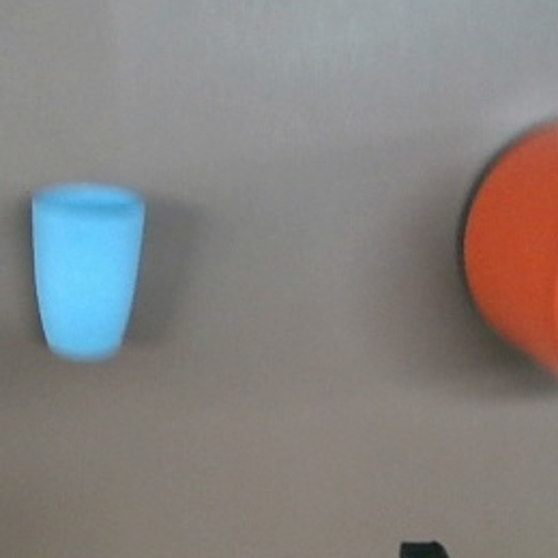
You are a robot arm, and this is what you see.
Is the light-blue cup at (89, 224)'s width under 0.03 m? No
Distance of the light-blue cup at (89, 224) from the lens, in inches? 21.5 in
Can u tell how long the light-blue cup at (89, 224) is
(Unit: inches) 4.9 in
